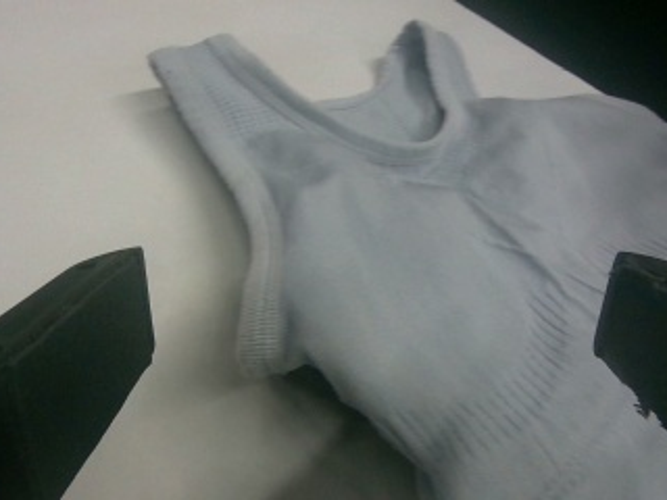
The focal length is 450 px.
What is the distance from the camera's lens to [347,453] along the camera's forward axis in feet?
0.526

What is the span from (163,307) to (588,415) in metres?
0.157

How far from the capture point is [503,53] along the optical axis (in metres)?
0.426

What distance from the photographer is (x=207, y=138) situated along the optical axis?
8.40 inches

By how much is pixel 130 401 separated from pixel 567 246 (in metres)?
0.195

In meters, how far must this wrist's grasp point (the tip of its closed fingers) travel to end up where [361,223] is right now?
0.062

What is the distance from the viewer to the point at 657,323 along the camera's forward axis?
0.242 feet

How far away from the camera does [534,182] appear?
234 mm

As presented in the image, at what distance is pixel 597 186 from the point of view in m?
0.245

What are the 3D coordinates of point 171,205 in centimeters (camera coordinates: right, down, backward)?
(-7.6, -2.1, -21.3)

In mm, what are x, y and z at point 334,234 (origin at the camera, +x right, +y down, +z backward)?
(0, -6, -165)

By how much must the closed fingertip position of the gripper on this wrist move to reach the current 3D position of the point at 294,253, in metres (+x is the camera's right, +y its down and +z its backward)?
(-0.022, -0.007, -0.044)

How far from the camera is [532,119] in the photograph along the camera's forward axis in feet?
0.849

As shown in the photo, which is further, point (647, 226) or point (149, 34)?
point (149, 34)

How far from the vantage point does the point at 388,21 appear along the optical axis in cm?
41.1

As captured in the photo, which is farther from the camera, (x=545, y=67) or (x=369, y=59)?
(x=545, y=67)

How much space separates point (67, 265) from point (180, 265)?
0.043 metres

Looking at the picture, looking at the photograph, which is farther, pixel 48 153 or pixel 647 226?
pixel 647 226

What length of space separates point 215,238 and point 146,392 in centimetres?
7.5

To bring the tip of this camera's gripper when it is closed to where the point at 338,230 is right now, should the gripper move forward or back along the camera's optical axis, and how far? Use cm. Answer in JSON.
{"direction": "forward", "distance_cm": 5.4}

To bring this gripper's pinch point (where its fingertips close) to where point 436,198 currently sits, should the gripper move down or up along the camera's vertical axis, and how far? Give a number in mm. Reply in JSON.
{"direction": "up", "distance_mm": 30}

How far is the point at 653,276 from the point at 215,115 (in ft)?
0.645

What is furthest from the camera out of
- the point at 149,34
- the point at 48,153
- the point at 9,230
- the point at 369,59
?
the point at 369,59

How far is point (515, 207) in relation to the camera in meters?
0.221

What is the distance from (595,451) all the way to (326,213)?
0.386 ft

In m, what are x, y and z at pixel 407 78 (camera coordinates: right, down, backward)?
(0.051, -0.118, -0.310)

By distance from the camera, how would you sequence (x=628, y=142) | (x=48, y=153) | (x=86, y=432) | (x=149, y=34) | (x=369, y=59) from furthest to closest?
(x=369, y=59) → (x=149, y=34) → (x=628, y=142) → (x=48, y=153) → (x=86, y=432)
